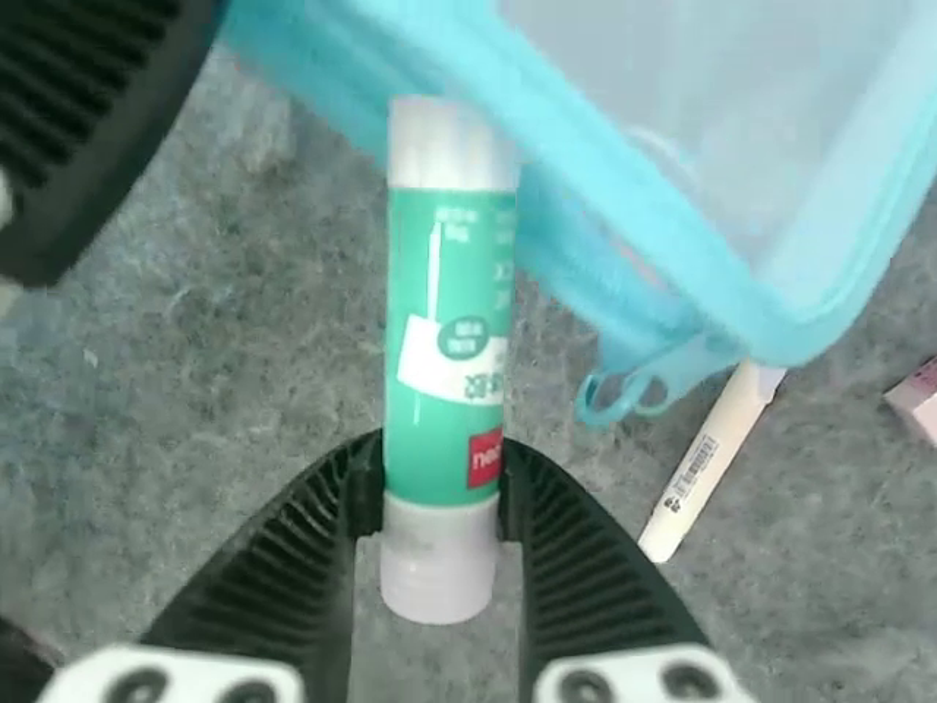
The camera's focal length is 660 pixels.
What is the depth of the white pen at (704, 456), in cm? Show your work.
True size ≈ 1.3 cm
Edges: (689, 448), (726, 469)
Apparent size = √((726 − 689)² + (469 − 448)²) = 43 px
Depth = focal length × true size / apparent size = 660 × 1.3 / 43 = 20.0 cm
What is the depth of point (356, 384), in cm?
20.2
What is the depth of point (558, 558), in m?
0.098
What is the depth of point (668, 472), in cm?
21.3
